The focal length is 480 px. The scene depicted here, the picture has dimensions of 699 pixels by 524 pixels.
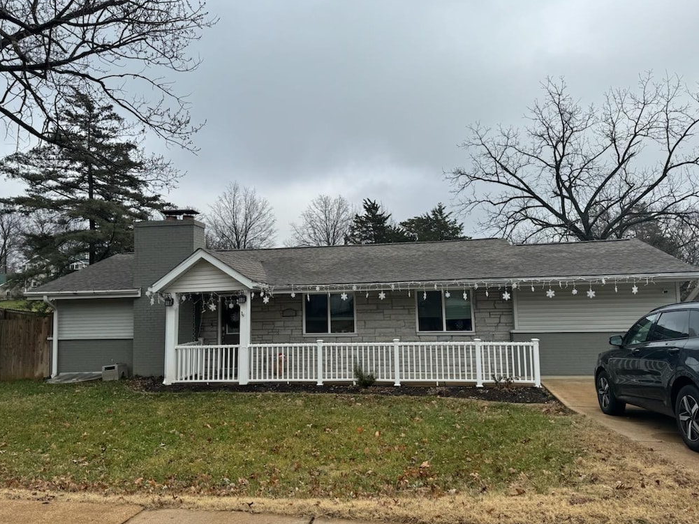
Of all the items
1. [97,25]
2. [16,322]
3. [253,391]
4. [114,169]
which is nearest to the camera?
[97,25]

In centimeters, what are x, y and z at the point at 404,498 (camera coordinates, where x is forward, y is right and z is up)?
(439, 50, -217)

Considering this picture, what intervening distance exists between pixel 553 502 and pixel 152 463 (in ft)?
14.2

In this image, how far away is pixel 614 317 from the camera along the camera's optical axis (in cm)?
1185

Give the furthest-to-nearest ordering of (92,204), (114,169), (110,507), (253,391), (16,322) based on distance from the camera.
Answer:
(92,204)
(16,322)
(253,391)
(114,169)
(110,507)

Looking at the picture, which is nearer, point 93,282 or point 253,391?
point 253,391

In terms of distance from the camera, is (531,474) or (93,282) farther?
(93,282)

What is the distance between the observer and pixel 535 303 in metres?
12.1

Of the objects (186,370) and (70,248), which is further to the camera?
(70,248)

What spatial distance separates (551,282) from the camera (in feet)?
37.1

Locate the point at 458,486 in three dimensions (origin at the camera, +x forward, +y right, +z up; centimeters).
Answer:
(467, 106, -219)

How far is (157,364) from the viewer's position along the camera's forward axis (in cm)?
1280

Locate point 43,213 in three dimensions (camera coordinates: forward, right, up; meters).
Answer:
(25.56, -16.37, 2.58)

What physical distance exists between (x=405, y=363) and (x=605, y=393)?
532 centimetres

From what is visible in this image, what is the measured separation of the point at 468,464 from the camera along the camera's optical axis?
210 inches

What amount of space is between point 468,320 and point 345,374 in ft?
11.6

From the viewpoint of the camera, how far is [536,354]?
33.0ft

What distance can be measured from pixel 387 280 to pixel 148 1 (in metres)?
7.47

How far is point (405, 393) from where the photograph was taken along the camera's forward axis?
395 inches

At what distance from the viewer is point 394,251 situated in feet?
48.7

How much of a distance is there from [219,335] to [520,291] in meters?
8.04

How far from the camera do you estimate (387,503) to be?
4279 mm

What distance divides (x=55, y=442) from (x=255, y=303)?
665cm
